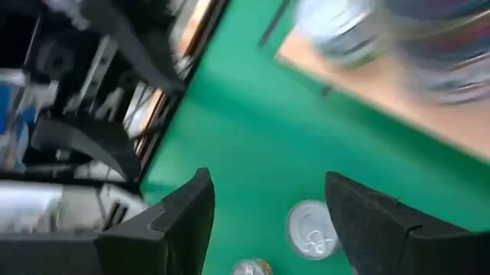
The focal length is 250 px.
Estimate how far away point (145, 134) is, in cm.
75.1
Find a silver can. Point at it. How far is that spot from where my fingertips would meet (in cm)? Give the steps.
Where the fingertips would meet: at (272, 181), depth ≈ 10.9 cm
Silver can: at (312, 228), depth ≈ 37.7 cm
Ahead = object depth - fingertip depth = 37.7 - 10.9 = 26.8 cm
Right of the fingertips ≈ 8.7 cm
Down from the fingertips ≈ 11.8 cm
Total distance = √(ahead² + right² + down²) = √(26.8² + 8.7² + 11.8²) = 30.5 cm
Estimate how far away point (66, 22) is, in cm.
16.5
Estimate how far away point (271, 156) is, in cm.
49.4
